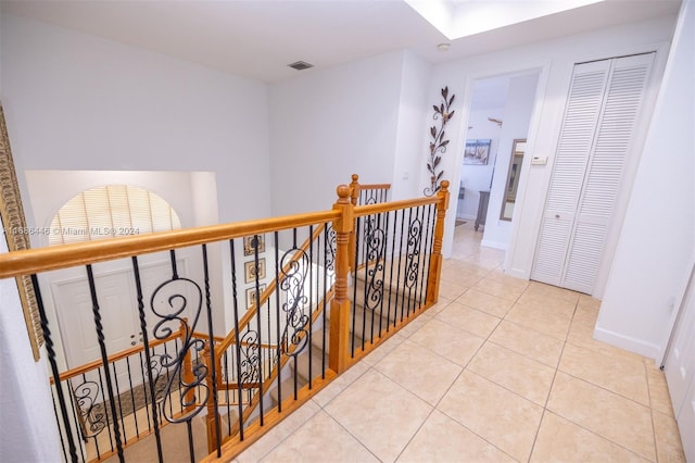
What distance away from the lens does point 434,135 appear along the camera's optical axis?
3.85m

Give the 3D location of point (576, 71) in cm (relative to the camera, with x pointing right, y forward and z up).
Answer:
(232, 291, 162)

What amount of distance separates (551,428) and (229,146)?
16.5 ft

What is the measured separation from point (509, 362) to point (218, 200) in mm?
4428

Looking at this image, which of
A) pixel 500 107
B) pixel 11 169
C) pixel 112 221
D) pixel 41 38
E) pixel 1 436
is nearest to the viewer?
pixel 1 436

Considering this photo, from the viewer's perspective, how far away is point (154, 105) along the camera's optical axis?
12.6 ft

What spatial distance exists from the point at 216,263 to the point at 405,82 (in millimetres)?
4377

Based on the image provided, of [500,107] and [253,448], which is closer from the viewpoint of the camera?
[253,448]

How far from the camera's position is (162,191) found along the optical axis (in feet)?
16.4

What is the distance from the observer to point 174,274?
1017 millimetres

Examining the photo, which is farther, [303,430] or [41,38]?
[41,38]

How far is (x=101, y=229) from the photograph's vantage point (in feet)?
15.4

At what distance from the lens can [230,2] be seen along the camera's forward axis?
2543 mm

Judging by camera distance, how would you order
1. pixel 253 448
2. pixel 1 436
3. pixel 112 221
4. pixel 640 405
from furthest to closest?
pixel 112 221 → pixel 640 405 → pixel 253 448 → pixel 1 436

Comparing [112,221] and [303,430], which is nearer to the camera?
[303,430]

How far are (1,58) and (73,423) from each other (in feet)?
12.5

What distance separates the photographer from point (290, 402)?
1606mm

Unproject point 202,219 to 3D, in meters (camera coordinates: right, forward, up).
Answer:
(-2.64, 5.22, 0.23)

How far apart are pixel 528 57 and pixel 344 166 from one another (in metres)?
2.46

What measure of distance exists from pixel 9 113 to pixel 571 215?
5.96 m

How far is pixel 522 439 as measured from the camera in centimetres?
147

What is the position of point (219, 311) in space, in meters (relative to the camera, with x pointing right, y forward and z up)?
(-2.50, 5.61, -1.56)

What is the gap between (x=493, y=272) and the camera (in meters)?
3.68
